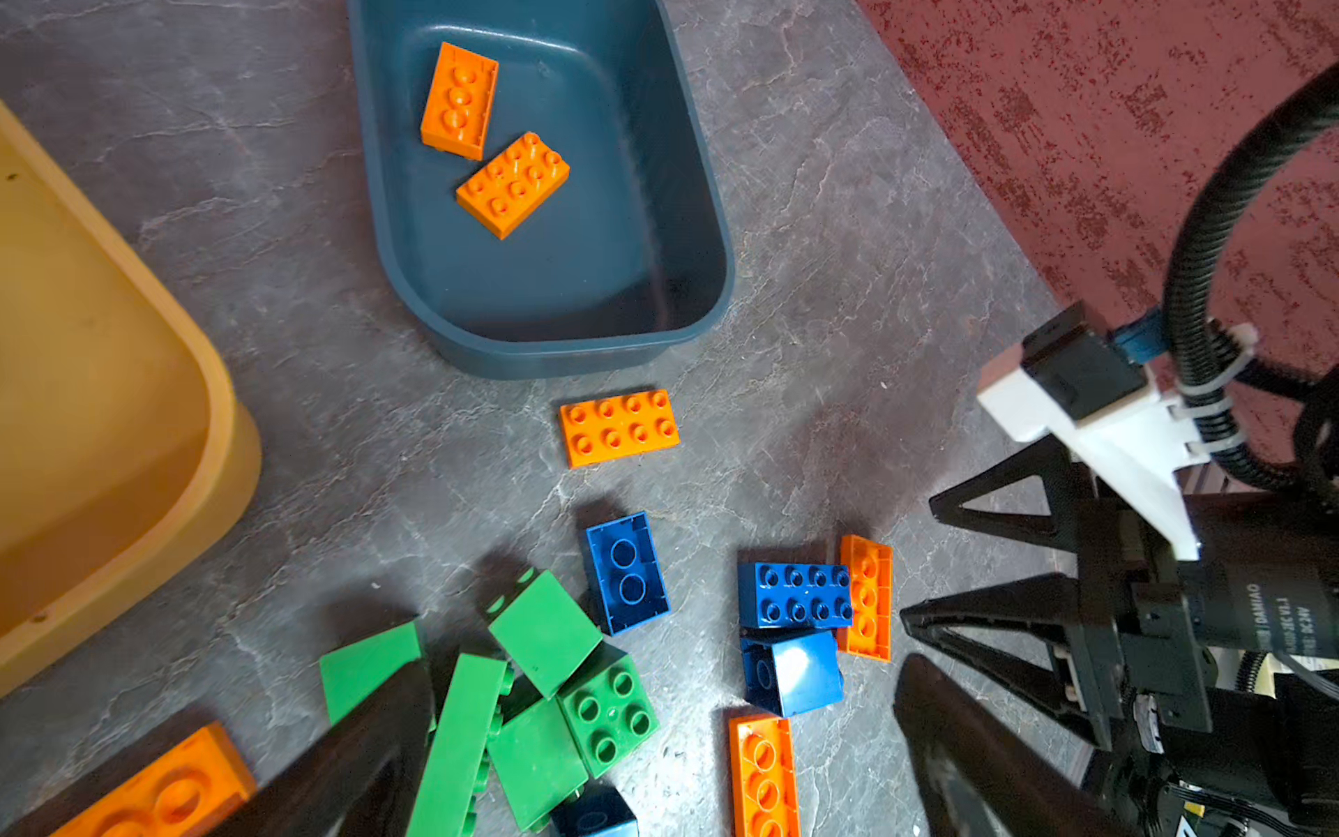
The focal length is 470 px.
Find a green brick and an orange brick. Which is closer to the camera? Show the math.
Green brick: pixel (541, 629), depth ≈ 20.0 cm
Orange brick: pixel (611, 428), depth ≈ 25.9 cm
Compare the depths: 20.0 < 25.9
Answer: green brick
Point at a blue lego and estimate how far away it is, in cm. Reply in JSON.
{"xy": [792, 675], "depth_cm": 23.6}
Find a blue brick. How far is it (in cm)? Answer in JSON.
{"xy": [625, 579], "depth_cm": 23.6}
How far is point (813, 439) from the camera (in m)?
0.32
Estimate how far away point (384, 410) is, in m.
0.23
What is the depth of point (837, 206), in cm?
39.4
